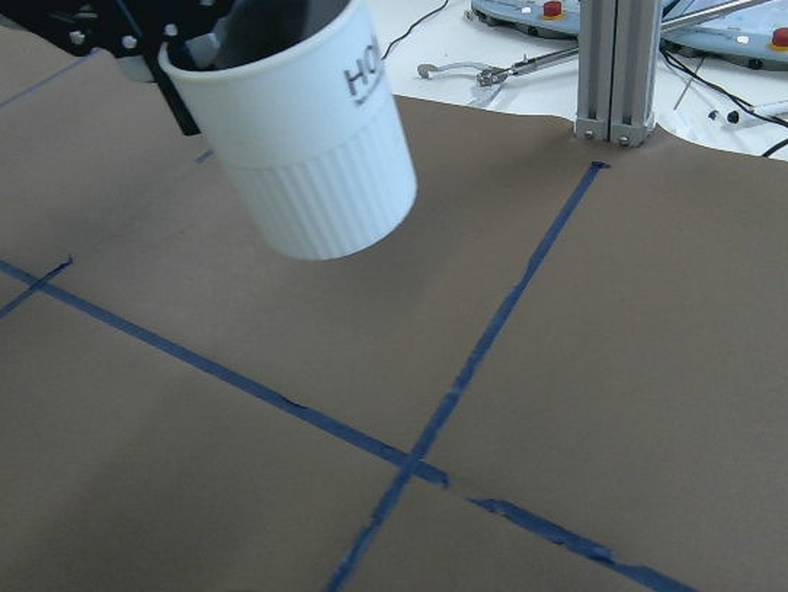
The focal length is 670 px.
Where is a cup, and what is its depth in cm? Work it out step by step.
Location: (294, 111)
Edge pixels: (222, 166), (385, 70)
Span in the image = sqrt((385 - 222)**2 + (166 - 70)**2) = 189 px
Physical span ~ 8.7 cm
Depth = focal length * physical span / span in the image = 670 * 8.7 / 189 = 30.8 cm
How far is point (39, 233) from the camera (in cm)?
67.9
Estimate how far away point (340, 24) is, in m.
0.276
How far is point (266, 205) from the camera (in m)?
0.322
